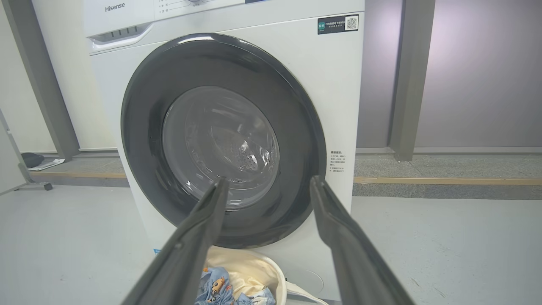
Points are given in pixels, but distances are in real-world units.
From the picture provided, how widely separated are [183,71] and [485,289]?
3.302ft

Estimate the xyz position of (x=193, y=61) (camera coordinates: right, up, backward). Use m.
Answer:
(-0.145, 0.175, -0.397)

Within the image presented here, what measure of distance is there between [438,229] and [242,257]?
32.13 inches

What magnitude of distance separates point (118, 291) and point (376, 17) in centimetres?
171.5

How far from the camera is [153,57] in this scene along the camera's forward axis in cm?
40.4

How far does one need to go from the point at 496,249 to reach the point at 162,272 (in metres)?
1.111

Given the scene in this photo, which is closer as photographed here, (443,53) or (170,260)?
(170,260)

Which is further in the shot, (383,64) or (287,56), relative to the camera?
(383,64)

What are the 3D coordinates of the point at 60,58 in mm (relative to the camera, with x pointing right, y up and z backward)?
(-1500, 676, -1416)

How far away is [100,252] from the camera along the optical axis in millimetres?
828

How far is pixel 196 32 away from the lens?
40.3cm

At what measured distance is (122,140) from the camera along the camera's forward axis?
0.492m

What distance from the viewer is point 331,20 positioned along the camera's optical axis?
34.9cm

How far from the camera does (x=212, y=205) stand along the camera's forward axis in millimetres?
91

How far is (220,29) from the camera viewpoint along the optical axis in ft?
1.284

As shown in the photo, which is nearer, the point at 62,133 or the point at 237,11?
the point at 237,11

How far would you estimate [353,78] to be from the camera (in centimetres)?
37.0

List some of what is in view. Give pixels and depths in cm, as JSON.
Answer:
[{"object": "door", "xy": [296, 140], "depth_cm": 40.9}]
